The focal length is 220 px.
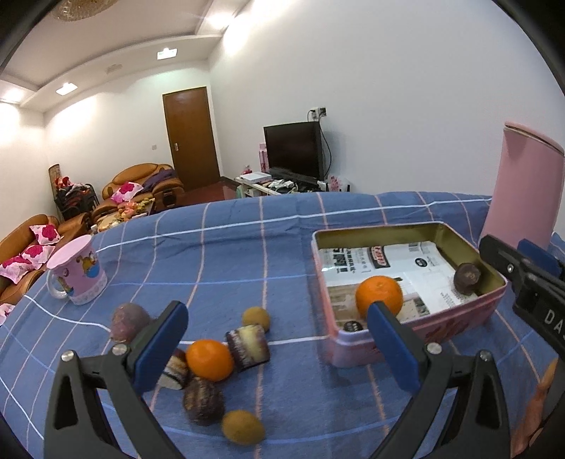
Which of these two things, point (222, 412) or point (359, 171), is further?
point (359, 171)

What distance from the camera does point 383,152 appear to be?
1105 millimetres

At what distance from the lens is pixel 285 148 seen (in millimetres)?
1737

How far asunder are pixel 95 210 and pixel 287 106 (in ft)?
9.62

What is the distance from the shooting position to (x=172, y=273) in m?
0.28

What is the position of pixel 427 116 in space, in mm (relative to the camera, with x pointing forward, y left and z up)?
(759, -764, 634)

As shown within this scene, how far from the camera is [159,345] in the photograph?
0.07 metres

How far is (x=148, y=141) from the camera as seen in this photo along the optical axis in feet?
10.52

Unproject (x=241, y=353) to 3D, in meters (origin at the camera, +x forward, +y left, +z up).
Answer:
(0.146, 0.026, -0.084)

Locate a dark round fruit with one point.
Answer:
(467,277)

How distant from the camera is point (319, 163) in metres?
1.46

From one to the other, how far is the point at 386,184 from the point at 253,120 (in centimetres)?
193.8

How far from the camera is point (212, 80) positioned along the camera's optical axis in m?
3.17

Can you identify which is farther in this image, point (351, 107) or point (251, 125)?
point (251, 125)

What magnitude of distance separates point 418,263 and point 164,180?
3.50 m

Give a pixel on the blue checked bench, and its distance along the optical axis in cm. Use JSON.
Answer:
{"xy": [247, 247], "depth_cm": 29.6}

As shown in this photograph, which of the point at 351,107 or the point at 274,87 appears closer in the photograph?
the point at 351,107

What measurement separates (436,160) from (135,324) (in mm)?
1253

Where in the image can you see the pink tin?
(419, 329)

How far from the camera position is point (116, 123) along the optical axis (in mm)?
2715
